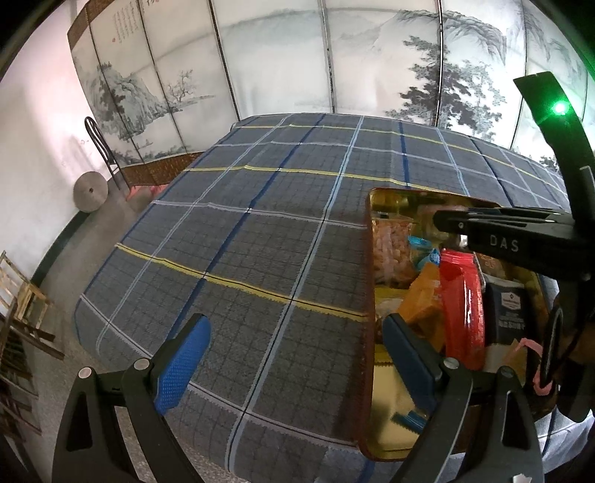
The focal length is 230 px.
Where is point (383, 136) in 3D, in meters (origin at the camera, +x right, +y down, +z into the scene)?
(0.191, -0.254, 0.429)

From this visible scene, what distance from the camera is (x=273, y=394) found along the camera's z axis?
0.16m

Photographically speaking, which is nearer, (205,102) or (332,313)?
(332,313)

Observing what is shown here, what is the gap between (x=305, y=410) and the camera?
145mm

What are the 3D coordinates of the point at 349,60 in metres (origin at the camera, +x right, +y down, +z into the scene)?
(0.234, -0.843, 0.722)

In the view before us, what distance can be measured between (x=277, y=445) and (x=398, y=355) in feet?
0.41

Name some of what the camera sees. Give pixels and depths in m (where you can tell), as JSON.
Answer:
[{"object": "tin", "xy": [386, 427], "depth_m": 0.126}, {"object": "long red packet", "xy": [464, 304], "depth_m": 0.122}, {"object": "dark box", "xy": [510, 308]}, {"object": "orange packet", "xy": [424, 297], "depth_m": 0.152}]

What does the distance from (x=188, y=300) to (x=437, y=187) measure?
37.5 centimetres

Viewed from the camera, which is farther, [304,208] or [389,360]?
[304,208]

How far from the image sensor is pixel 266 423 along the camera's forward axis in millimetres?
140

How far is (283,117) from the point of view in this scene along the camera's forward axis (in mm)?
570

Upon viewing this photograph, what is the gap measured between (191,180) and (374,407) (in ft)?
1.48

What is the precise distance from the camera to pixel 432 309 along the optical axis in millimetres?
143

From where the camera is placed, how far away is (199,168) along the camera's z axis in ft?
1.39

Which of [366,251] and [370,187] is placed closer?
[366,251]

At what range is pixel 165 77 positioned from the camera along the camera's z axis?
2.890ft

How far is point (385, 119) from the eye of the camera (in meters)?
0.51

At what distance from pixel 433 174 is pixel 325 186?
0.636ft
